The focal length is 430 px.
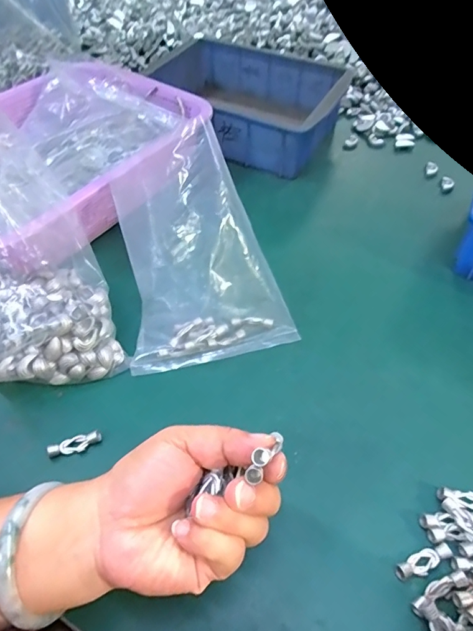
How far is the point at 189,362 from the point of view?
36.6 centimetres

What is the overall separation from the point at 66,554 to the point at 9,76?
0.60m

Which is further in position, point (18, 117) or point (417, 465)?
point (18, 117)

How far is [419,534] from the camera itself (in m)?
0.28

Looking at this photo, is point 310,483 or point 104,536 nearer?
point 104,536

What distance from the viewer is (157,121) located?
1.561ft

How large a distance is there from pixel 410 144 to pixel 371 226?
173mm

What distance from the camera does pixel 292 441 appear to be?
32.5 cm

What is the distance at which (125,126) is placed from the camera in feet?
1.60

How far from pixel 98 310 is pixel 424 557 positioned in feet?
0.96

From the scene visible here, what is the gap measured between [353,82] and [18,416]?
62.8 cm

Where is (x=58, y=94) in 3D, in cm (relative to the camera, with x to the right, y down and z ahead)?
(-20.8, -25.8, 49.9)

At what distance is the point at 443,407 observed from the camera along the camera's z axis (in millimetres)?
346

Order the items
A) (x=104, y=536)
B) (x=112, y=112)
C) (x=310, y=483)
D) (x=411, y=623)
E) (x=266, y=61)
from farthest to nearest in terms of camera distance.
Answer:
1. (x=266, y=61)
2. (x=112, y=112)
3. (x=310, y=483)
4. (x=411, y=623)
5. (x=104, y=536)

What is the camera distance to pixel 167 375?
35.9 centimetres

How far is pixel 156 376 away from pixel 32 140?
328 millimetres

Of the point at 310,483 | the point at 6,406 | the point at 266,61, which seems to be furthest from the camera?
the point at 266,61

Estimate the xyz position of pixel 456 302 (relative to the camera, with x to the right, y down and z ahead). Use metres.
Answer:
(0.210, -0.013, 0.408)

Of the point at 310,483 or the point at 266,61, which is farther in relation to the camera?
the point at 266,61

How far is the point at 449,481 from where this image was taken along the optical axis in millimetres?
307

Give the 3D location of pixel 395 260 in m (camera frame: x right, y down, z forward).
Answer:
(0.167, -0.058, 0.448)

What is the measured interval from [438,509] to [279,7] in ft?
2.43

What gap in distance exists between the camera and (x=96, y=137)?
0.48 m
